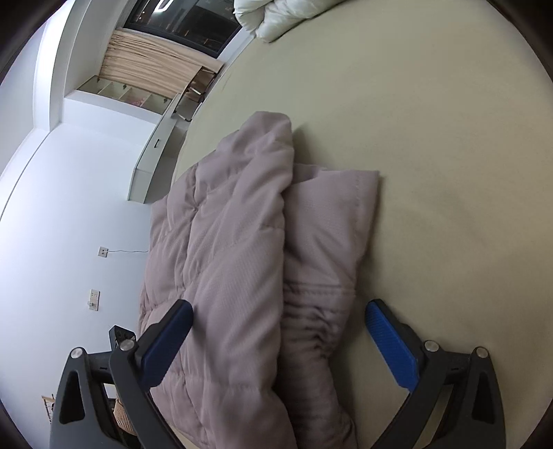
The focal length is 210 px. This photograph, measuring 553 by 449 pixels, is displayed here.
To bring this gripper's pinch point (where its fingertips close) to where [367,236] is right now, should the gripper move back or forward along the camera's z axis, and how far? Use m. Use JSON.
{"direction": "back", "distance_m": 0.031}

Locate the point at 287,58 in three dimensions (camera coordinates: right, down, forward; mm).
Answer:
(20, -361, 310)

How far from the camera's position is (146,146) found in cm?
139.7

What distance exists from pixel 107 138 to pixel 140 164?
919 millimetres

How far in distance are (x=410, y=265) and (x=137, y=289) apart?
69.69 inches

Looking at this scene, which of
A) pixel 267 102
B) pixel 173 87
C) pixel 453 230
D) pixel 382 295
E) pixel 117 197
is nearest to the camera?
pixel 453 230

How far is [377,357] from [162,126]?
217.2 cm

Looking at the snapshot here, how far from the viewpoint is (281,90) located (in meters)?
0.274

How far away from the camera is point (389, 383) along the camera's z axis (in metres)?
0.072

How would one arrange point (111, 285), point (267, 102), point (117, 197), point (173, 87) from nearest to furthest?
point (267, 102), point (111, 285), point (117, 197), point (173, 87)

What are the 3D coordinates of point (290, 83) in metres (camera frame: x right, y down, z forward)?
(0.020, -0.237, 0.261)

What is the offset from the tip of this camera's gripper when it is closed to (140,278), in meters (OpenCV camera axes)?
(-1.087, 0.277, 1.288)

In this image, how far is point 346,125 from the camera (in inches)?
5.16

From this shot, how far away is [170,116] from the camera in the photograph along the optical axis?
1677 millimetres

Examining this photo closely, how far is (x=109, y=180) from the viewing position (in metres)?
1.447

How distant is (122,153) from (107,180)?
37.5cm

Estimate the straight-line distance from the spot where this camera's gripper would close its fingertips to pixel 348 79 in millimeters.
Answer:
210

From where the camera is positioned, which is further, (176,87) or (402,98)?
(176,87)

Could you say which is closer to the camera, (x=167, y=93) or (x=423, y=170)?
(x=423, y=170)

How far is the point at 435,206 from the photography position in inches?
2.86

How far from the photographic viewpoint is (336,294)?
0.298 feet

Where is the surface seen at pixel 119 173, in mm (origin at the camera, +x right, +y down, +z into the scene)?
(-1498, -621, 1543)

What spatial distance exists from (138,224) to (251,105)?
1.657m

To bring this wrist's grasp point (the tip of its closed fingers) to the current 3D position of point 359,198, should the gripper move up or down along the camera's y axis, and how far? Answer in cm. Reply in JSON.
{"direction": "up", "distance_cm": 5.7}

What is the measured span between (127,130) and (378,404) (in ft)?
8.129

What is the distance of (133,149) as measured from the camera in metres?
1.718
